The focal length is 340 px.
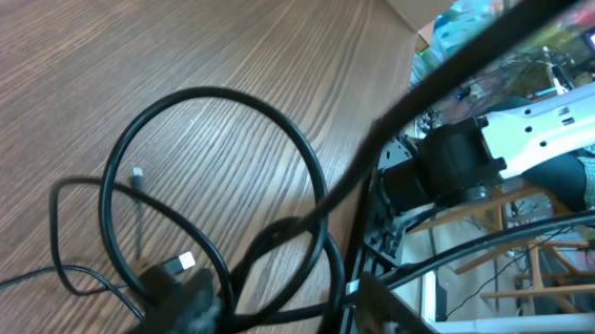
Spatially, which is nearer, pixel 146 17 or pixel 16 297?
pixel 16 297

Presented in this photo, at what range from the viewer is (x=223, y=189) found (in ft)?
1.11

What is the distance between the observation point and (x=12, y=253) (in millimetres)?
221

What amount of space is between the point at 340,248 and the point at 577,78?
216.0 cm

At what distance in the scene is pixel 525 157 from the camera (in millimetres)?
330

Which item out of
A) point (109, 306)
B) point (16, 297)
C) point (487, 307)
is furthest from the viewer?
point (487, 307)

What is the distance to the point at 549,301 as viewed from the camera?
77.77 inches

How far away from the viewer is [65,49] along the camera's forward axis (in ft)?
0.96

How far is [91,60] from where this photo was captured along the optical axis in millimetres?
303

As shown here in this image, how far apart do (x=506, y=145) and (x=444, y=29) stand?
218.6 cm

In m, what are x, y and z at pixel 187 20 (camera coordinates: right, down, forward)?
(-0.128, -0.171, 0.392)

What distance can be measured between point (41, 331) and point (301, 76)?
0.40 meters

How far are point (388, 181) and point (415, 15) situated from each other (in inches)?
21.28

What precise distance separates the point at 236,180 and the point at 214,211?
43 mm

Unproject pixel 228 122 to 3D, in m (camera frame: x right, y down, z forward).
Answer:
(-0.076, -0.049, 0.373)

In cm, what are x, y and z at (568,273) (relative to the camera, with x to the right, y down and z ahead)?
(158.6, 62.6, 201.5)

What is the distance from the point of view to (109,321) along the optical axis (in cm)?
24.0

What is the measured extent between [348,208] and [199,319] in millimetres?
377

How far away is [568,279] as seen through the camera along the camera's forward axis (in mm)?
2008

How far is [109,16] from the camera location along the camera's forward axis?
0.33 meters

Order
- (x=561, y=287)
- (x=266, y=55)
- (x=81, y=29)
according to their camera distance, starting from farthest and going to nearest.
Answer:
(x=561, y=287) → (x=266, y=55) → (x=81, y=29)

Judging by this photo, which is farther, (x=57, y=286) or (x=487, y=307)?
(x=487, y=307)

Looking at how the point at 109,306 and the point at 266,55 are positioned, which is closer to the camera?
the point at 109,306
